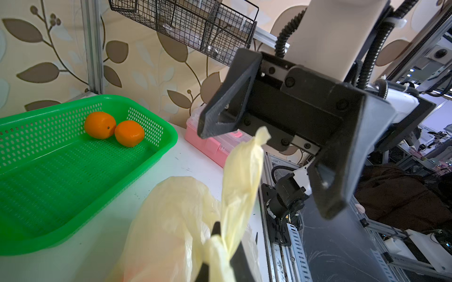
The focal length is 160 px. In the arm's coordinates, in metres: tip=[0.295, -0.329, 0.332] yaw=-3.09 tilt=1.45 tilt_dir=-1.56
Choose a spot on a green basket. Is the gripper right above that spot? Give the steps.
Green basket: at (73, 186)
Spot straight below the gripper: below the picture
Gap right in the picture ≈ -0.263 m
Gap up in the picture ≈ 0.190 m
Picture right, in the arm's axes = (cos(yaw), sin(yaw)) = (cos(-3.09), sin(-3.09)) = (-0.999, -0.052)
Picture up, in the arm's axes = (-sin(yaw), cos(yaw)) = (0.052, -0.999)
Move = gap right × picture right + gap up × picture up = -0.263 × (-0.999, -0.052) + 0.190 × (0.052, -0.999) = (0.273, -0.176) m
Goal = tip + move = (0.295, -0.329) + (0.273, -0.176) = (0.568, -0.505) m
Distance to move = √(0.273² + (-0.176)²) = 0.325 m
Lined up (within 0.02 m)? 0.325 ≥ 0.02, so no
